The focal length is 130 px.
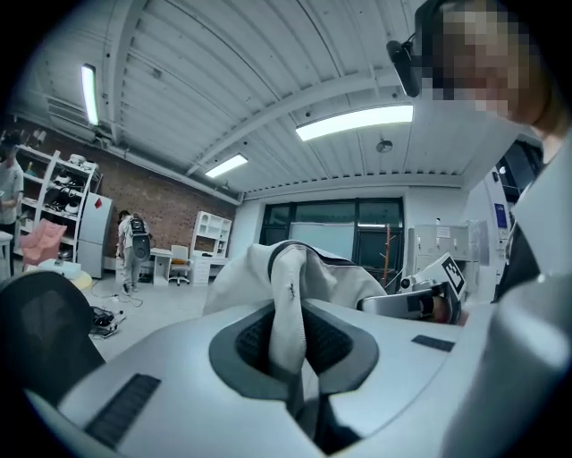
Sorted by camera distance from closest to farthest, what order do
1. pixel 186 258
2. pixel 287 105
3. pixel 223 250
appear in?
1. pixel 287 105
2. pixel 186 258
3. pixel 223 250

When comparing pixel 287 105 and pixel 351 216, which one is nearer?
pixel 287 105

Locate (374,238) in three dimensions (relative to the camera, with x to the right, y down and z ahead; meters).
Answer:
(1.819, 0.158, 2.587)

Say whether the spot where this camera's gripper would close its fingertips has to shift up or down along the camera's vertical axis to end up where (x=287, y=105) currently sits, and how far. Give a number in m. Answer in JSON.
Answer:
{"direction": "up", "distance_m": 1.447}

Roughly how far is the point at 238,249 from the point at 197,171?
260.0 centimetres

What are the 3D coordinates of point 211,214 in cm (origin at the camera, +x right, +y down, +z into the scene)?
(-228.4, -49.1, 362.0)

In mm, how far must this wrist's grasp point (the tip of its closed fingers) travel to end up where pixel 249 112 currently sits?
2216

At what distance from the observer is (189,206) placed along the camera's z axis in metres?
3.255

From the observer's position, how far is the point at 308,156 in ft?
7.452

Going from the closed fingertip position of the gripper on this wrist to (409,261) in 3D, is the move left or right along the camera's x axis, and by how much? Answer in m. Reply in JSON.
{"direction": "right", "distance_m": 2.071}

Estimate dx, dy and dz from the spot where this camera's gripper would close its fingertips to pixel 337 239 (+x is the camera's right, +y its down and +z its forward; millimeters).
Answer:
(1098, 139, 2886)

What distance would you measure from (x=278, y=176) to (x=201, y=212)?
2.334m

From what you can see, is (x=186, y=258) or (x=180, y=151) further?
(x=186, y=258)

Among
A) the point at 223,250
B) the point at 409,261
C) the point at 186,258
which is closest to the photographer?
the point at 409,261

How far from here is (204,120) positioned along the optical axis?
1.538 m

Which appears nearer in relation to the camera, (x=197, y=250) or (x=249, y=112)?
(x=249, y=112)

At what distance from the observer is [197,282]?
2917 millimetres

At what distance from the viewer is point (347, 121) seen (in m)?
1.094

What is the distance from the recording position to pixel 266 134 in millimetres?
1862

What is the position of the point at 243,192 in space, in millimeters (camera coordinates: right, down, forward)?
(-1568, -1311, 4397)

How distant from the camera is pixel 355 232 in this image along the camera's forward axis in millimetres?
2730

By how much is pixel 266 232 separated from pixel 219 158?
2.450m

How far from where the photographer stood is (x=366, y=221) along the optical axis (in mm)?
2755

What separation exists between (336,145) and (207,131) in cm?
216.6

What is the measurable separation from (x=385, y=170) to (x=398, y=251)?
163.0cm

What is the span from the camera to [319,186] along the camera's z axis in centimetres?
299.1

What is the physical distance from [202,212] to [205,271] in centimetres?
161.8
